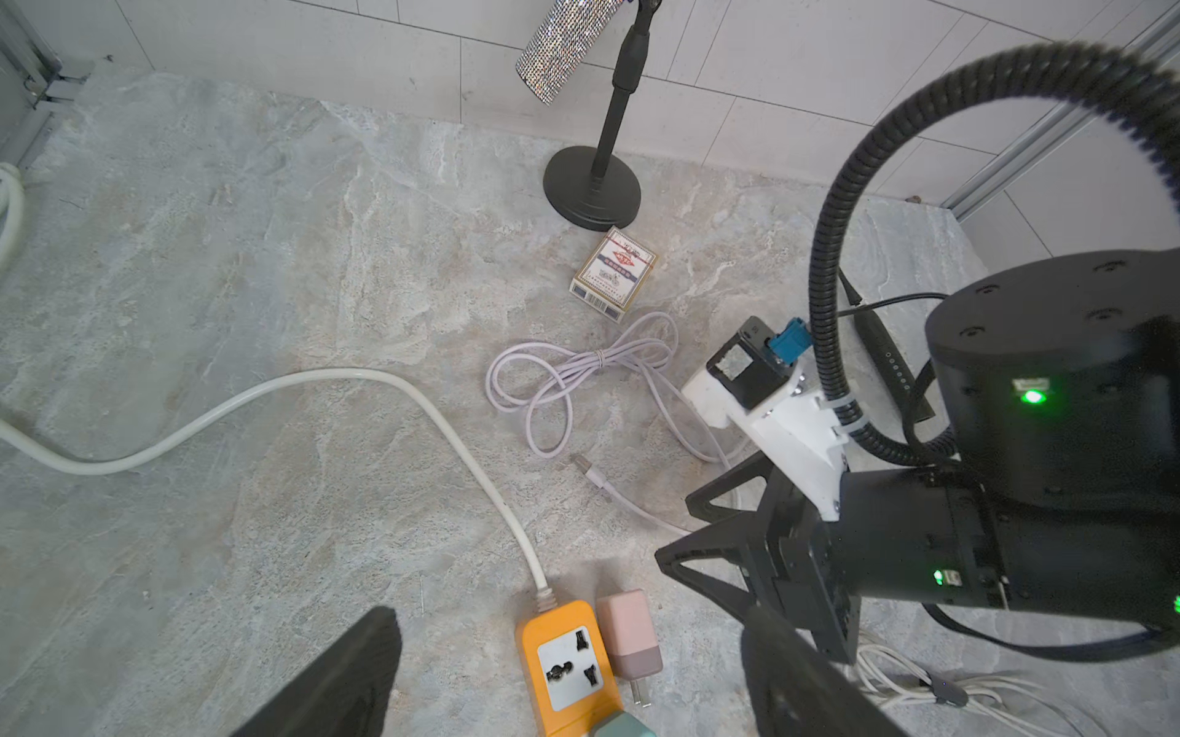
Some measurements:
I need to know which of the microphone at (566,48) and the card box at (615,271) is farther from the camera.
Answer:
card box
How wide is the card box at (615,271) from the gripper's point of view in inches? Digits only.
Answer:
2.3
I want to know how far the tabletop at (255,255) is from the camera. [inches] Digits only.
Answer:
13.3
